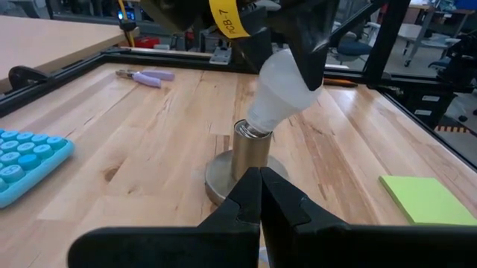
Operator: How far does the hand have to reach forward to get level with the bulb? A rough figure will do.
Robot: Around 11 cm forward.
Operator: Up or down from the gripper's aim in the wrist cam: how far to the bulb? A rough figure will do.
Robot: Jog 2 cm up.
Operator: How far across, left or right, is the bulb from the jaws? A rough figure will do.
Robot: That's 3 cm right.
